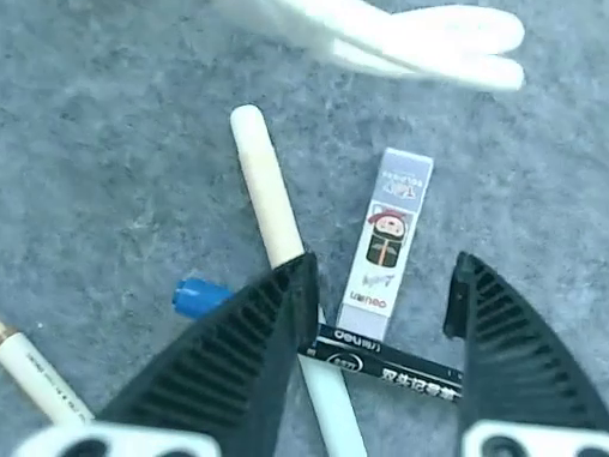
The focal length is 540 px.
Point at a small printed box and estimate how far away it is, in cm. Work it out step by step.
Pixel: (396, 204)
Opposite edges: (360, 334), (410, 152)
Size in pixels = √((410 − 360)² + (334 − 152)²) = 189 px
Actual size ≈ 5.9 cm
Depth = focal length × actual size ÷ size in pixels = 540 × 5.9 ÷ 189 = 16.9 cm
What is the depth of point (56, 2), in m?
0.198
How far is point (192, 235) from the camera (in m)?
0.190
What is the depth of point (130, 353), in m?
0.192
